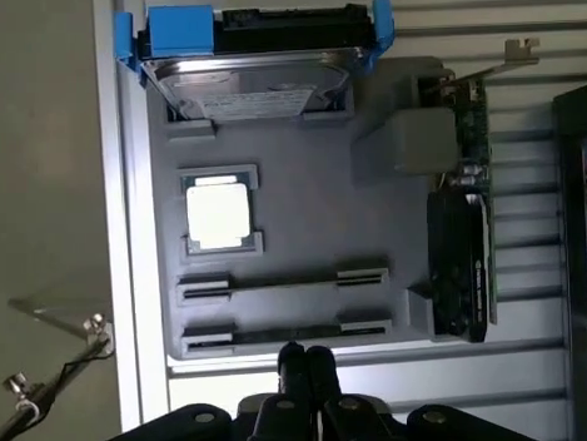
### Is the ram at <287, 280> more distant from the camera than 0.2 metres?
Yes.

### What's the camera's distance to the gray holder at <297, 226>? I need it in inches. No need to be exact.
That's 14 inches.

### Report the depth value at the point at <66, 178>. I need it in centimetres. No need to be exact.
About 119 centimetres.

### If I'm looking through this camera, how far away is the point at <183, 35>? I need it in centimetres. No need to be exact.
I'd say 20 centimetres.

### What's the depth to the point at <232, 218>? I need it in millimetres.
The point at <232, 218> sits about 338 millimetres away.

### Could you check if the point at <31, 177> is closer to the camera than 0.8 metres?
No.

